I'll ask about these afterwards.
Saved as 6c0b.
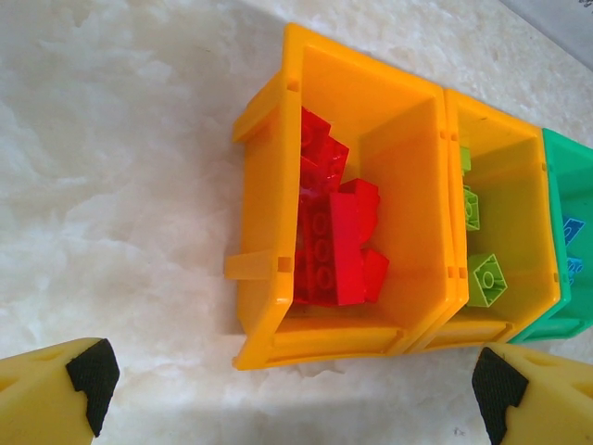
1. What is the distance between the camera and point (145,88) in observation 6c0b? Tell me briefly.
Somewhere near 22.3 cm.
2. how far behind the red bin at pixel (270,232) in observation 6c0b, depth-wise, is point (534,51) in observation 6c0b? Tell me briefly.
Around 29.8 cm, I think.
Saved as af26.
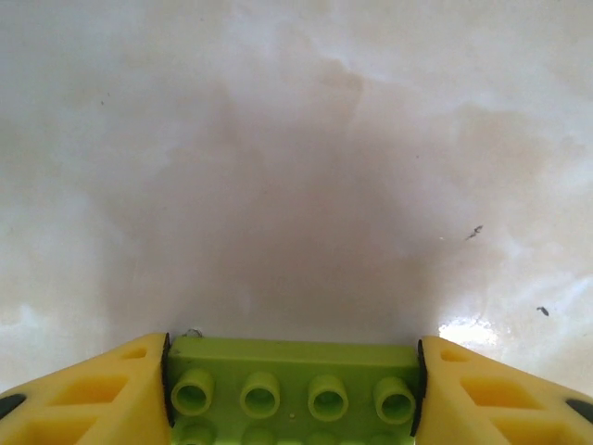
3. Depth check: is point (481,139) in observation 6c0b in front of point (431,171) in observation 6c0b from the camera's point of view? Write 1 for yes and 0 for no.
0
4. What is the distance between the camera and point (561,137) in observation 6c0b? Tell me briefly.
Its depth is about 30.8 cm.
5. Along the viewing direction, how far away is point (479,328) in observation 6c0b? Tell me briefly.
27.6 cm.
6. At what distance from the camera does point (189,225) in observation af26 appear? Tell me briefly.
It's 9.1 cm away.
